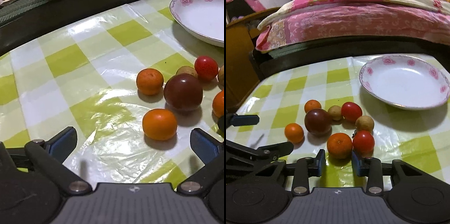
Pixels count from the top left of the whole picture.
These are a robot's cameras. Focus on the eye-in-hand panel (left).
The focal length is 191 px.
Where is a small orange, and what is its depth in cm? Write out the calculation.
Pixel: (159, 124)
Opposite edges: (141, 125), (177, 125)
Apparent size = 177 - 141 = 36 px
Real size ≈ 3.4 cm
Distance from the camera = focal length × real size / apparent size = 191 × 3.4 / 36 = 18.0 cm
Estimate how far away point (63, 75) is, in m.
0.248
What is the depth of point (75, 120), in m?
0.200
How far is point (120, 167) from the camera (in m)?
0.163
